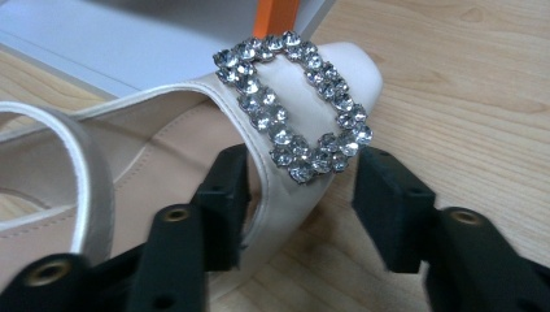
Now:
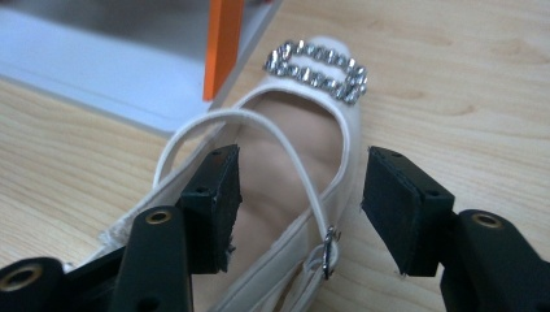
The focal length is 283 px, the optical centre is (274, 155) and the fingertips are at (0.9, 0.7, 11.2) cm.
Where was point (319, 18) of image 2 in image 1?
[394, 5]
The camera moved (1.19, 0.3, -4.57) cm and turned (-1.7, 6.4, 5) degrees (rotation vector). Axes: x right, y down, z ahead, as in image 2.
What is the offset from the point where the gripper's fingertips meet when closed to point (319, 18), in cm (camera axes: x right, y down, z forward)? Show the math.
Same point in image 1: (394, 5)
Lens distortion: small
With the camera's turn undone = (394, 5) rotated by (1.7, -6.4, -5) degrees = (347, -8)
Disparity in x = 347 - 319 = 28 px
Pixels from centre = 347 - 274 = 73 px
Depth = (focal length * move right - pixels from centre * move ahead) / disparity = (283 * 1.19 - 73 * (-4.57)) / 28 = (336.77 - (-333.61)) / 28 = 670.38 / 28 = 23.9 cm
Right of the camera = (x - centre x) * depth / focal length = (319 - 274) * 23.9 / 283 = 3.8 cm
Down from the camera = (y - centre y) * depth / focal length = (18 - 155) * 23.9 / 283 = -11.6 cm
Offset = (right, down, depth) - fingertips = (3.8, -11.6, 23.9) - (0.9, 0.7, 11.2) = (2.9, -12.3, 12.7) cm
Is that point where the fingertips would close? no
